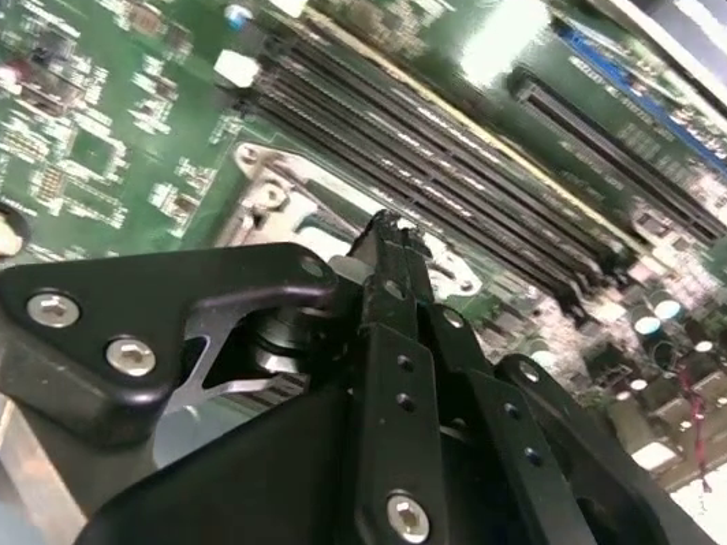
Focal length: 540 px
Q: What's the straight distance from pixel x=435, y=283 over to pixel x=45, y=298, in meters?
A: 0.148
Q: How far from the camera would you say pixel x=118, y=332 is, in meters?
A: 0.071
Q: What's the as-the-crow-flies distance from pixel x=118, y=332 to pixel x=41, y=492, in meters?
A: 0.021
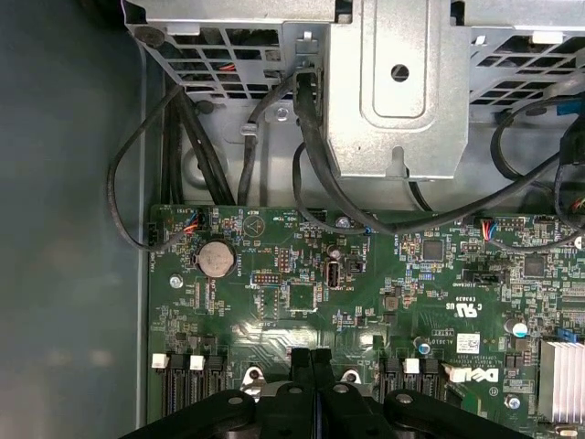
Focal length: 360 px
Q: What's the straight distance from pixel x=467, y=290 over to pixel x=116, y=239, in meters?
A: 0.191
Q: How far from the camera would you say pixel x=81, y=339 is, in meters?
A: 0.150
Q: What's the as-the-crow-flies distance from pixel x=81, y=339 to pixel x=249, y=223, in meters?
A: 0.099
